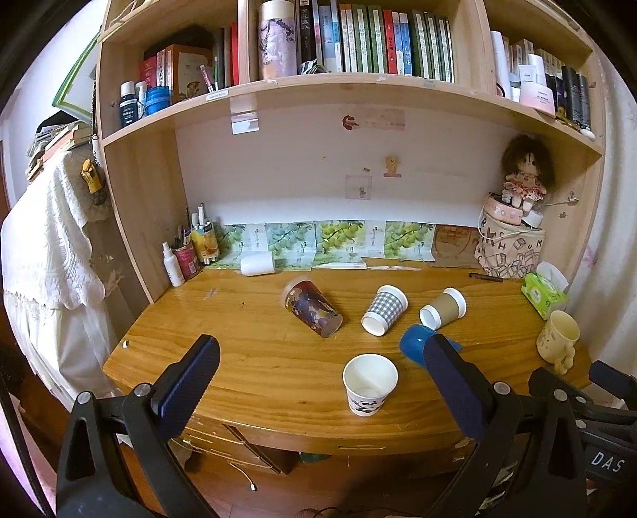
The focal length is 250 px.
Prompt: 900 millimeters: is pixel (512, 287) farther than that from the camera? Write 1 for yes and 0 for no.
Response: 0

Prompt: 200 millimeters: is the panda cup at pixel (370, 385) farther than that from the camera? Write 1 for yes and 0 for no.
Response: 1

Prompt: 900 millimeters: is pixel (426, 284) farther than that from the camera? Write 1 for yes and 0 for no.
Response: 0

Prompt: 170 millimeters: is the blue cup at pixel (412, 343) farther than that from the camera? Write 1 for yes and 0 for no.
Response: 1

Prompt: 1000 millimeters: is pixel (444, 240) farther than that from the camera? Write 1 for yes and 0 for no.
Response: 0

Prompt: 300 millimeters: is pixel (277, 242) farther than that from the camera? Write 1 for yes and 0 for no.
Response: 1

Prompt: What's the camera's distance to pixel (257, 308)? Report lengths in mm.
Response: 544

